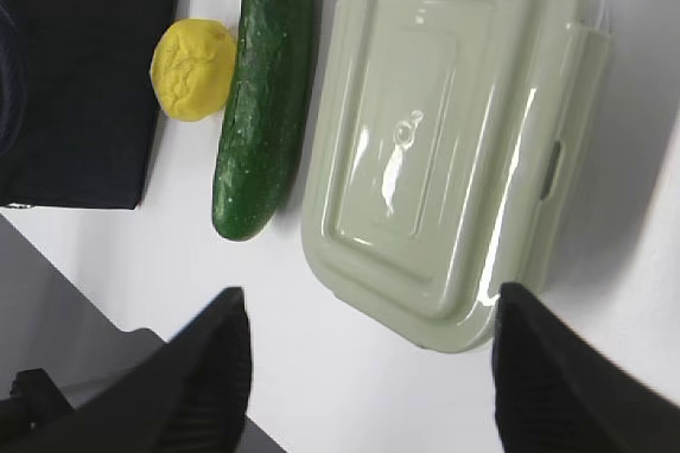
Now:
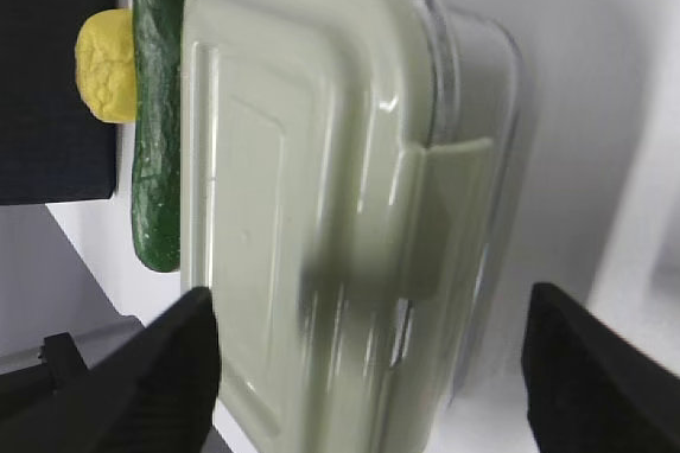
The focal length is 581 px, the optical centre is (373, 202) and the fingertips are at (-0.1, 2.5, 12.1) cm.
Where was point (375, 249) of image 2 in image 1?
[545, 106]
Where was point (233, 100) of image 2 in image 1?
[402, 29]
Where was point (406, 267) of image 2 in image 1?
[563, 121]
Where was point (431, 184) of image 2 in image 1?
[585, 56]
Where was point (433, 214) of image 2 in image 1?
[582, 82]
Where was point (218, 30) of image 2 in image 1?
out of view
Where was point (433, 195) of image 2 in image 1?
[584, 65]
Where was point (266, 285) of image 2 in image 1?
[423, 167]
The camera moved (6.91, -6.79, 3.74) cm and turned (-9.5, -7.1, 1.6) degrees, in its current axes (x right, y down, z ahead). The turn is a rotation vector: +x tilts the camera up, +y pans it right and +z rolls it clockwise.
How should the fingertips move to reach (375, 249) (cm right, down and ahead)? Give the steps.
Same point in image 1: (545, 106)
Lens distortion: small
Corrected for the turn = (545, 106) rotated by (9.5, 7.1, -1.6) degrees = (632, -10)
Shift in y = -10 - 249 = -259 px
Pixels from centre = -10 - 202 = -212 px
Depth = (focal length * move down - pixels from centre * move ahead) / shift = (581 * (-6.79) - (-212) * 3.74) / (-259) = (-3944.99 - (-792.88)) / (-259) = -3152.11 / (-259) = 12.2 cm
Right of the camera = (x - centre x) * depth / focal length = (375 - 373) * 12.2 / 581 = 0.0 cm
Down from the camera = (y - centre y) * depth / focal length = (249 - 202) * 12.2 / 581 = 1.0 cm
Offset = (right, down, depth) - fingertips = (0.0, 1.0, 12.2) - (-0.1, 2.5, 12.1) = (0.1, -1.5, 0.1) cm
Is that point where the fingertips would close? maybe
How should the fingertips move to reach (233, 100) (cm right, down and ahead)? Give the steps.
Same point in image 1: (402, 29)
Lens distortion: small
Corrected for the turn = (402, 29) rotated by (9.5, 7.1, -1.6) degrees = (473, -88)
Shift in x = 473 - 233 = 240 px
Pixels from centre = 473 - 373 = 100 px
Depth = (focal length * move right - pixels from centre * move ahead) / shift = (581 * 6.91 - 100 * 3.74) / 240 = (4014.71 - 374) / 240 = 3640.71 / 240 = 15.2 cm
Right of the camera = (x - centre x) * depth / focal length = (233 - 373) * 15.2 / 581 = -3.7 cm
Down from the camera = (y - centre y) * depth / focal length = (100 - 202) * 15.2 / 581 = -2.7 cm
Offset = (right, down, depth) - fingertips = (-3.7, -2.7, 15.2) - (-0.1, 2.5, 12.1) = (-3.6, -5.2, 3.1) cm
Is that point where the fingertips would close? no
